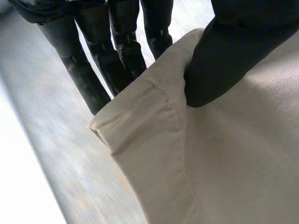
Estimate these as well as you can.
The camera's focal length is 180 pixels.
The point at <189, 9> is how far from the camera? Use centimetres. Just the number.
73
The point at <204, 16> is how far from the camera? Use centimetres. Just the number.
70
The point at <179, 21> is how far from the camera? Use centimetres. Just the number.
73
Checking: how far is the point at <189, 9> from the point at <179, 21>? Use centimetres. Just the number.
6
